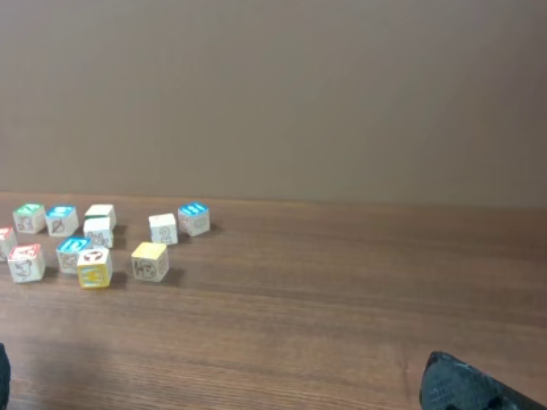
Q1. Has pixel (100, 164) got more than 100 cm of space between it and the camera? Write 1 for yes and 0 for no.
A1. 0

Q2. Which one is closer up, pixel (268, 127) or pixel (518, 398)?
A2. pixel (518, 398)

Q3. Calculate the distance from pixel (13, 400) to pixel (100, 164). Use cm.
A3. 41.2

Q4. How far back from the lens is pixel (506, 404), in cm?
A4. 7.4

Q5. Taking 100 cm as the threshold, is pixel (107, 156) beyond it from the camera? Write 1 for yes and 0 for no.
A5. 0

